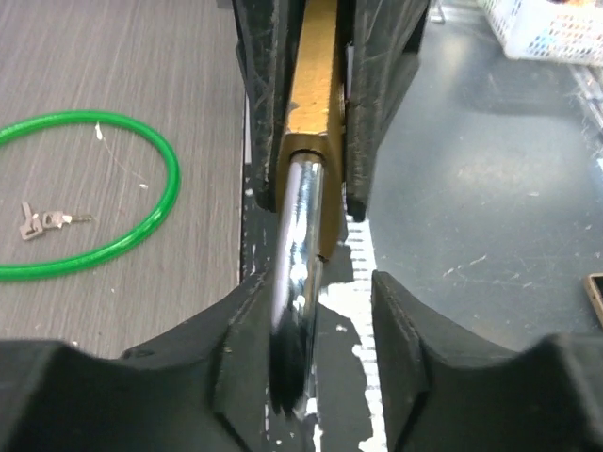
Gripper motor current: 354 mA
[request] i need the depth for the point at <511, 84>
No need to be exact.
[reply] Approximately 23 inches.
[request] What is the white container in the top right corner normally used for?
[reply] Holding small items
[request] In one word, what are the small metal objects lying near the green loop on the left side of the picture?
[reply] Keys
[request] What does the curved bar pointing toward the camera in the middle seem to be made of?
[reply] Shiny metal
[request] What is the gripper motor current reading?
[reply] The gripper motor current is 354 mA.
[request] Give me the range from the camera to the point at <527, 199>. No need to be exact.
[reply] Approximately 18 inches.
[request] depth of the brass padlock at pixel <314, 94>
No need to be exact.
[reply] Approximately 4 inches.
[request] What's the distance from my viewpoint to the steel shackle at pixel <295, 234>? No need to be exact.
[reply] Approximately 3 inches.
